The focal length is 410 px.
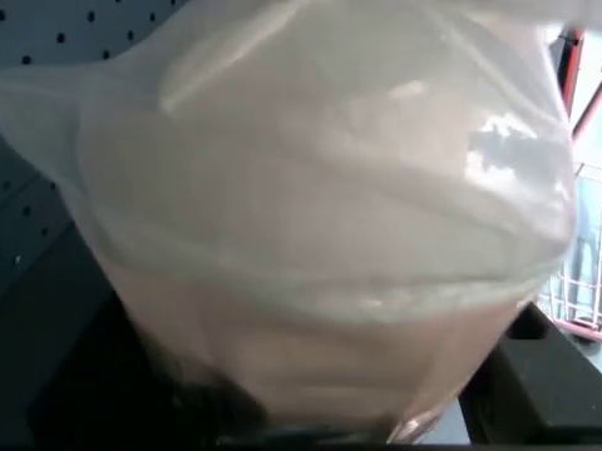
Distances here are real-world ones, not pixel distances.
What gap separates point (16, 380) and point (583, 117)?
48.8 cm

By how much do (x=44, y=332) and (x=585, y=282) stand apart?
1.509 metres

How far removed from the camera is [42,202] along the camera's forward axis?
0.262 meters

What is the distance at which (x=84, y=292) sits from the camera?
0.270 m

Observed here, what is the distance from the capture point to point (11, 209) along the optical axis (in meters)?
0.243

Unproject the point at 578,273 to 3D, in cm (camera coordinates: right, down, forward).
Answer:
(86.6, 15.2, 132.5)

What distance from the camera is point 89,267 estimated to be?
11.07 inches

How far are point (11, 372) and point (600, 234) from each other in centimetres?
164.6

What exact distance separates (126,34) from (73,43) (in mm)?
45

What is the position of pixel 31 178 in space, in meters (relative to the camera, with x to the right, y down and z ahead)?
(-0.171, -0.030, 0.249)

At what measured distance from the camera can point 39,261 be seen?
274 millimetres

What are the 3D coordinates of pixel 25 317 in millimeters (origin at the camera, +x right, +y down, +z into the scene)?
(-179, 60, 254)

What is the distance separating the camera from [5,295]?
0.258 m

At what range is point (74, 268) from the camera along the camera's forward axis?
0.278m

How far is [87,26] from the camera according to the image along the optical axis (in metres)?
0.253

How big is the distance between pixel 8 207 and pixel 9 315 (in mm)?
71

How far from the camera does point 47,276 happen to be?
0.271m
